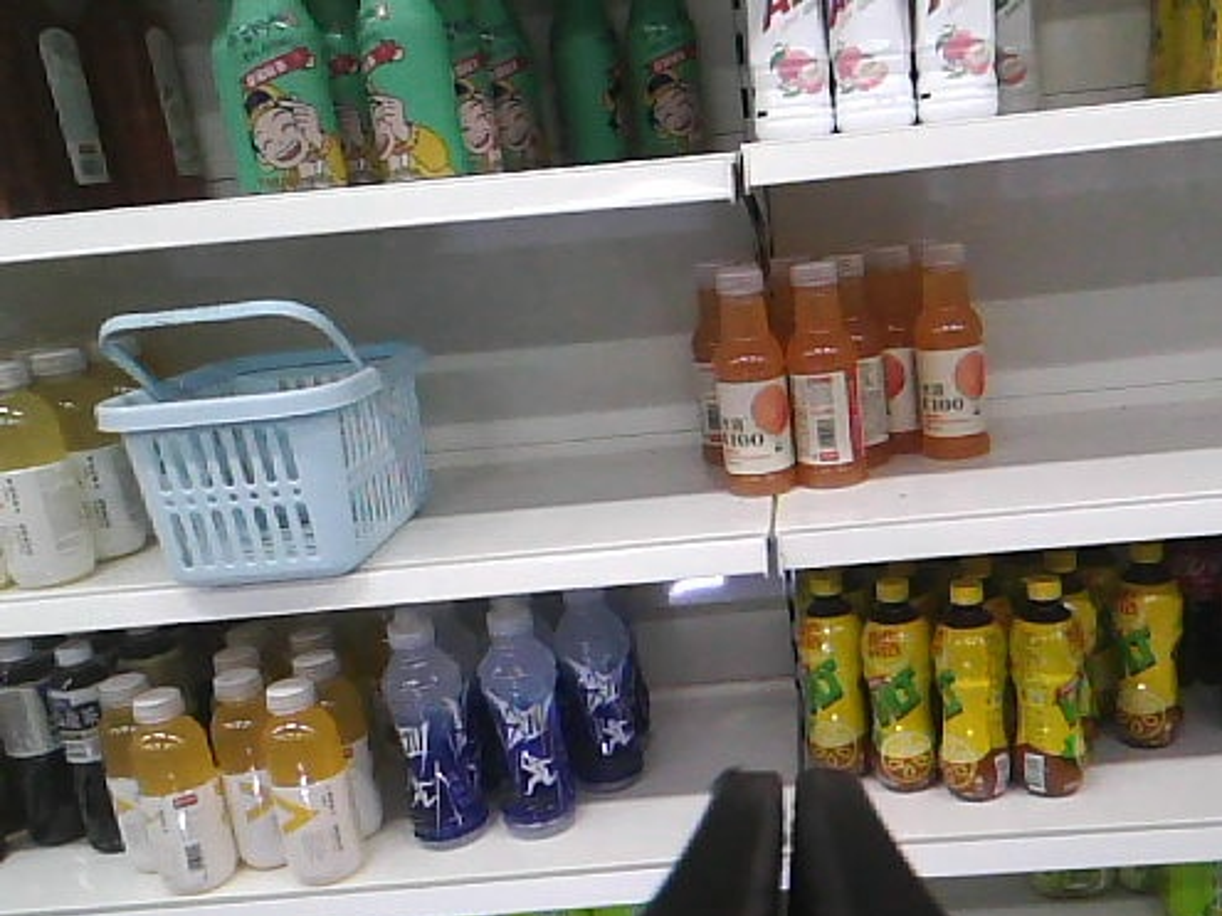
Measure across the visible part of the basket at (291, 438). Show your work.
Actual span ≈ 25.1 cm
Opposite edges: (130, 455), (420, 426)
Span in the image = √((420 - 130)² + (455 - 426)²) = 291 px
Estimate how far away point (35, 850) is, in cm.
120.6
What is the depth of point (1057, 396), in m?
1.29
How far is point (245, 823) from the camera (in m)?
1.12
